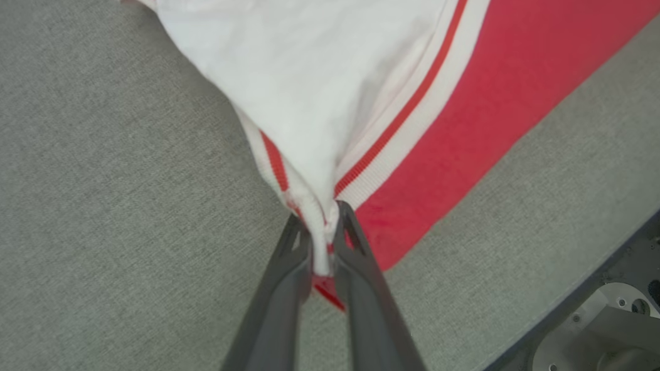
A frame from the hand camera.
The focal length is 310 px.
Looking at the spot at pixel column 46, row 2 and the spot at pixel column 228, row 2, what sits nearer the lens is the spot at pixel column 228, row 2.
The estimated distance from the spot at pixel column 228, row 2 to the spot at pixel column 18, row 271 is 16.7 cm.
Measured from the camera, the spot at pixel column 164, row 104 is 14.9 cm away.
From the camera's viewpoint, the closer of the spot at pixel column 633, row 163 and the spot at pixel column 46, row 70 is the spot at pixel column 46, row 70.
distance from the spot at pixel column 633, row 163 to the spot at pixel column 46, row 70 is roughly 33.0 cm
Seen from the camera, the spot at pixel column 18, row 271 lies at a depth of 13.7 cm.
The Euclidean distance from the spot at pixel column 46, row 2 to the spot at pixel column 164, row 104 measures 9.3 cm.
